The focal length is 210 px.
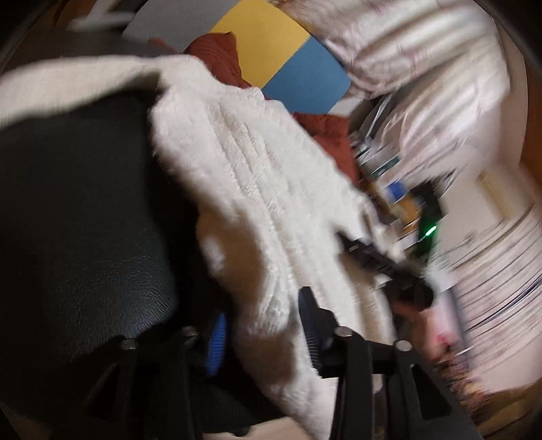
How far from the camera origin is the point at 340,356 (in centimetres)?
6.9

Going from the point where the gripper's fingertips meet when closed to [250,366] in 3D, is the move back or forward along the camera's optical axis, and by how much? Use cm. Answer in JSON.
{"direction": "back", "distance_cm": 2.5}

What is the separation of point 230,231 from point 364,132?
150.5cm

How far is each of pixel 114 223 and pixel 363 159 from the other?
1.553 metres

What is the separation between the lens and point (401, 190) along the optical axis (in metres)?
1.810

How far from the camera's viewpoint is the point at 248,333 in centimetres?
10.6

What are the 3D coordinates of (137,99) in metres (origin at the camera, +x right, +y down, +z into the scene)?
(-0.145, -0.154, 0.163)

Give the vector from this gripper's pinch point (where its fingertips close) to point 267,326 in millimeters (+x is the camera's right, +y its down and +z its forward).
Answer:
(1, 14, -25)

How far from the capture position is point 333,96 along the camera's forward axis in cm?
90.9

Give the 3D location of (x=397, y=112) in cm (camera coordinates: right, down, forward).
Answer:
(90.7, -85.3, 104.3)

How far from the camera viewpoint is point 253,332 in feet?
0.345

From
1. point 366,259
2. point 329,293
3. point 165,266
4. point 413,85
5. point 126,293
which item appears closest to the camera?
point 126,293

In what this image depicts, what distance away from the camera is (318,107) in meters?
0.935

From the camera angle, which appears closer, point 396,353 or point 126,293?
point 396,353

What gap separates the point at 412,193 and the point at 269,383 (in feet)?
8.448

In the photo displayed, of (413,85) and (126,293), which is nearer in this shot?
(126,293)

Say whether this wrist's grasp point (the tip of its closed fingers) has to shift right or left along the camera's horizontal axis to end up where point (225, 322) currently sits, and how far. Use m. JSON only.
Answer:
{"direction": "left", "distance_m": 0.021}

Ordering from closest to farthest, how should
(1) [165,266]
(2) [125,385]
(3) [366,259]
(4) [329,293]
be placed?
(2) [125,385] < (1) [165,266] < (4) [329,293] < (3) [366,259]

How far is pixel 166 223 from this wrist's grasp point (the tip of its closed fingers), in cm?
8.0

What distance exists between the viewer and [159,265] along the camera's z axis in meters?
0.113

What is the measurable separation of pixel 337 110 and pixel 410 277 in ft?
4.632

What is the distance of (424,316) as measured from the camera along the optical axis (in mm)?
187

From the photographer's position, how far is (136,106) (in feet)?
0.520

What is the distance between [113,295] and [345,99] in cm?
156.9

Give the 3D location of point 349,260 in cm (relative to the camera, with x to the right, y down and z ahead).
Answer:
(10.2, 3.0, 24.2)
